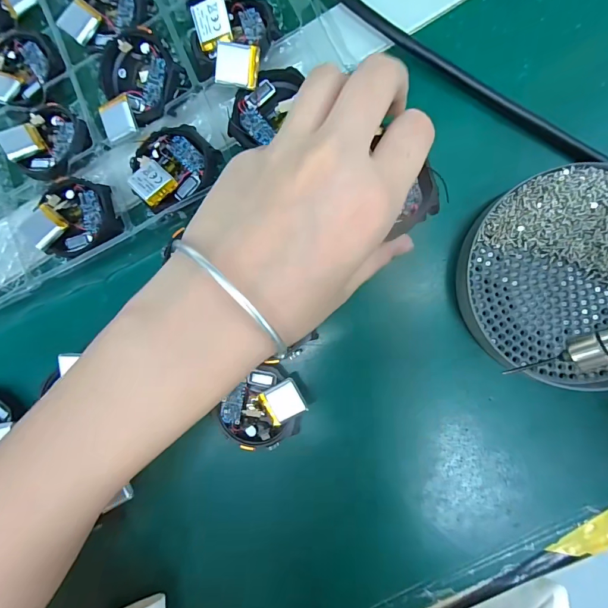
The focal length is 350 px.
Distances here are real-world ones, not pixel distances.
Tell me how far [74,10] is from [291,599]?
0.415 metres

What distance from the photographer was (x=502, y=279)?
0.194 meters

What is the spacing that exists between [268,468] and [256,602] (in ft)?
0.276

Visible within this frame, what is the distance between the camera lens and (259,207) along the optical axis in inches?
4.78

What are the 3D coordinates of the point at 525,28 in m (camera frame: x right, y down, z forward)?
(0.127, -0.157, 0.205)

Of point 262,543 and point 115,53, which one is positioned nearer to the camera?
point 115,53

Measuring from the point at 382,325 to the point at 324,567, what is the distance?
180mm

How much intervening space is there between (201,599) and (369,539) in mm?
120

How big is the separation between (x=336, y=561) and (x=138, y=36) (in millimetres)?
369

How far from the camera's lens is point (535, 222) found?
0.188 m

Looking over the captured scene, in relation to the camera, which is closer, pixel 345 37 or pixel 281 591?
pixel 345 37

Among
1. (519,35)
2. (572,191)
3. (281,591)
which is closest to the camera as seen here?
(572,191)

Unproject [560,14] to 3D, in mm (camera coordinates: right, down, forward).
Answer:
(145, -164, 203)

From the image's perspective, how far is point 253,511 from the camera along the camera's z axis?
24.9 cm

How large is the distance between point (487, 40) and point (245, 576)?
0.372 metres

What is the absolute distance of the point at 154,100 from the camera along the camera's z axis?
0.699ft

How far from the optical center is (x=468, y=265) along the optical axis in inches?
7.72

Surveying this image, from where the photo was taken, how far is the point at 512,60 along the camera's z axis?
0.670 ft

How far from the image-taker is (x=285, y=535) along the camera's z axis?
25.0cm

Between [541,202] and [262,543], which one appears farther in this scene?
[262,543]

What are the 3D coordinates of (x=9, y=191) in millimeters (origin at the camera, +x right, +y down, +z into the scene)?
(-196, -74, 227)

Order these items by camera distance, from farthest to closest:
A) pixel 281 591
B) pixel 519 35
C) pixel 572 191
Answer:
pixel 281 591, pixel 519 35, pixel 572 191

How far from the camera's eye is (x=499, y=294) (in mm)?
194
